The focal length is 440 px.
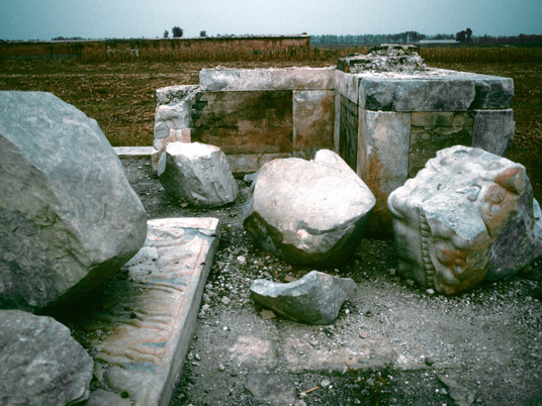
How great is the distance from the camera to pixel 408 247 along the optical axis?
10.9 feet

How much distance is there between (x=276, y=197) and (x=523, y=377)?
2.03m

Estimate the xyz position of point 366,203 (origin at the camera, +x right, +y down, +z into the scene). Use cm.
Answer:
(74, 0, 339)

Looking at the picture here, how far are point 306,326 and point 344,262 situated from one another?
89 cm

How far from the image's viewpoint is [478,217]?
9.78 feet

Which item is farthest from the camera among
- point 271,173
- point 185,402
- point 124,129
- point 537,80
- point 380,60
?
point 537,80

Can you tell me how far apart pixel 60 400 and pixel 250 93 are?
4.81 meters

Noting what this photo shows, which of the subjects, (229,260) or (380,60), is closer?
(229,260)

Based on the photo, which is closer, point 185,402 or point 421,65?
point 185,402

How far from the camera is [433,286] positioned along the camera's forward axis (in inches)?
129

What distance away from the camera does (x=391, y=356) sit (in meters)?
2.67

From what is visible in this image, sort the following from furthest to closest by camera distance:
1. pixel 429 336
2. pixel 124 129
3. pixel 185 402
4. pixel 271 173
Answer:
pixel 124 129, pixel 271 173, pixel 429 336, pixel 185 402

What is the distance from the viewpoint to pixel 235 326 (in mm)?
2980

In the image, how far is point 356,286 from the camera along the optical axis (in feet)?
10.8

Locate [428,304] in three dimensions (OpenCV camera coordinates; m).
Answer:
(1.14, 0.73, 3.16)

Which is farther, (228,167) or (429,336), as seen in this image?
(228,167)

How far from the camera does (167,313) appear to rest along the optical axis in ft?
8.90

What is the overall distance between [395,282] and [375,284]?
0.53 feet

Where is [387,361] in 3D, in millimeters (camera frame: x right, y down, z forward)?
(704, 953, 2634)

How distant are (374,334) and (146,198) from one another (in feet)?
11.6

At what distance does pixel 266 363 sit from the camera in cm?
263

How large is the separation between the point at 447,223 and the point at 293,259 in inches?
47.9

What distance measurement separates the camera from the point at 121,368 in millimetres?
2244
